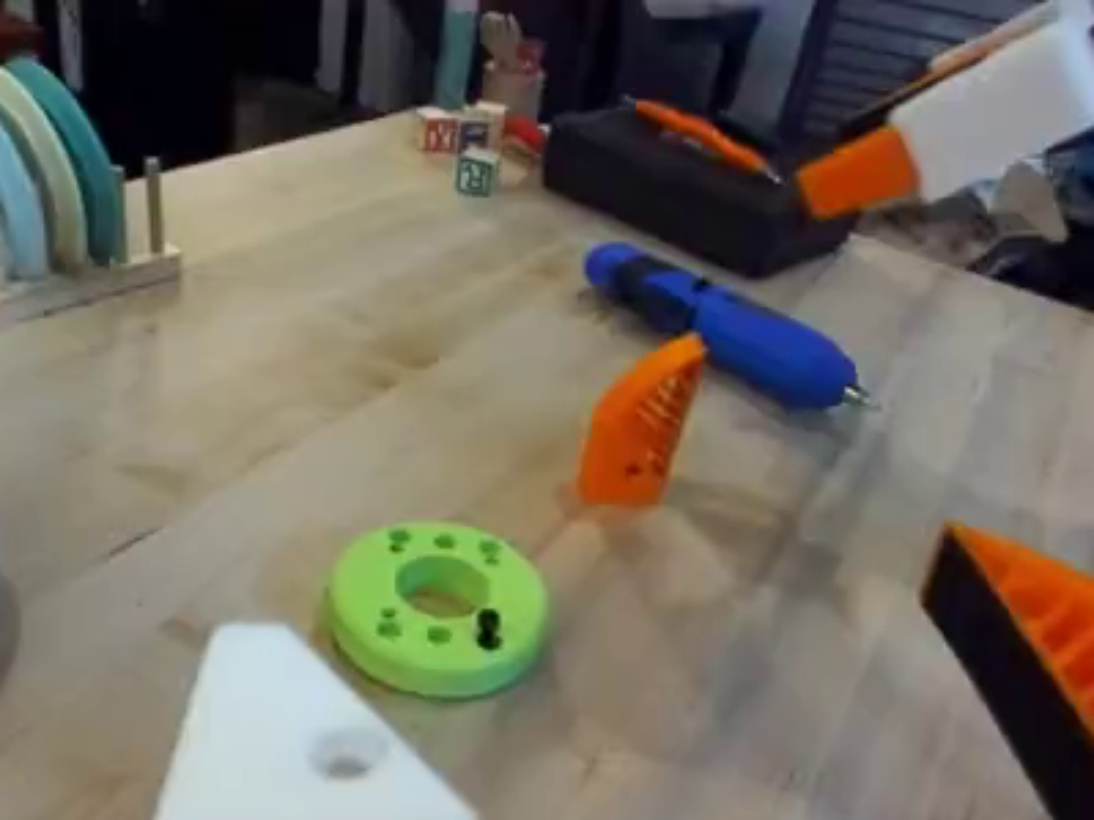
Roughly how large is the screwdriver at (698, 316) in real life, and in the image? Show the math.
Physical size ≈ 21.1 cm
Edges: (585, 260), (870, 403)
Size in pixels = sqrt((870 - 585)^2 + (403 - 260)^2) = 319 px
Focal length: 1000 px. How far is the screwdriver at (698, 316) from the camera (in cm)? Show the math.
Depth = focal length * physical size / size in pixels = 1000 * 21.1 / 319 = 66.1 cm
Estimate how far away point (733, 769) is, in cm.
37.4
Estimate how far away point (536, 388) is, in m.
0.588
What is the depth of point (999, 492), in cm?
57.6
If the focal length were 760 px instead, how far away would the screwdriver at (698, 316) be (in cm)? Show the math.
Depth = focal length * physical size / size in pixels = 760 * 21.1 / 319 = 50.3 cm
